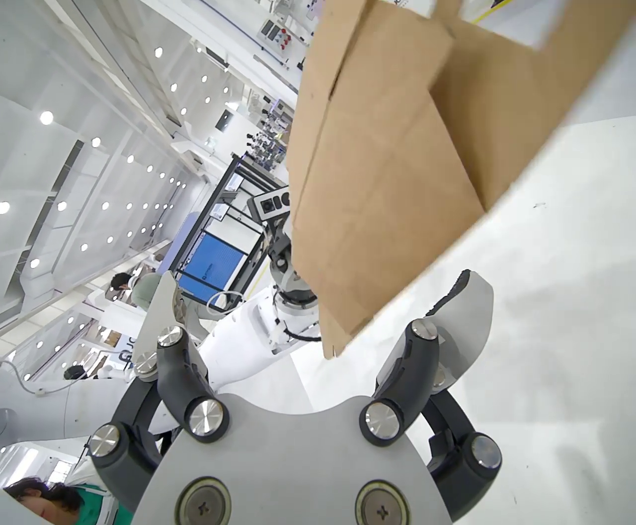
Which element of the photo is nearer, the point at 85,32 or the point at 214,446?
the point at 214,446

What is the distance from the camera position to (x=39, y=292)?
13.093 feet

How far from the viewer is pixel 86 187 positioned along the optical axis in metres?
4.035

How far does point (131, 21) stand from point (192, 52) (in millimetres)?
1516

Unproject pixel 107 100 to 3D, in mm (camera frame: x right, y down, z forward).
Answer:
(-3124, -2539, 3590)

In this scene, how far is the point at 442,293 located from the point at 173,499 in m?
0.394

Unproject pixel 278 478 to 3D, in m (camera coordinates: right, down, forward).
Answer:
(-0.005, 0.046, 0.050)

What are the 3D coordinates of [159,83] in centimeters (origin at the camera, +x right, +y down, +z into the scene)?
(-257.5, -315.5, 408.2)

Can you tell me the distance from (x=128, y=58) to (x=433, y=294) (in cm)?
557.0

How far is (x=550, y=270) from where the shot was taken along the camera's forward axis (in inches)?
9.92

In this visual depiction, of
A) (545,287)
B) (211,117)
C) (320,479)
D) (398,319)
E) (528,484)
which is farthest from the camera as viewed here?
(211,117)

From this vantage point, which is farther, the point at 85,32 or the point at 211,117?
the point at 211,117

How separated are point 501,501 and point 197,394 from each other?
30.7 centimetres

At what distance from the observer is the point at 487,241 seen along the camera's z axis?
0.336 m

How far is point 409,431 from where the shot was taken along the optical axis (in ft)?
0.986

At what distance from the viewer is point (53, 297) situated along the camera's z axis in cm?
433.6

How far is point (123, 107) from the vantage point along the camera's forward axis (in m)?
3.981

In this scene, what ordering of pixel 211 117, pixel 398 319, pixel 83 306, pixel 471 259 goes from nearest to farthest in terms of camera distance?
1. pixel 471 259
2. pixel 398 319
3. pixel 83 306
4. pixel 211 117

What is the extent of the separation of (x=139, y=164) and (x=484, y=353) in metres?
6.317

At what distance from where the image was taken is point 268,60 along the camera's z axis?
3.577 m

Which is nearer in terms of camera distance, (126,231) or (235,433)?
(235,433)

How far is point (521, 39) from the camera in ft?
4.291

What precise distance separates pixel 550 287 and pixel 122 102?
5699 millimetres
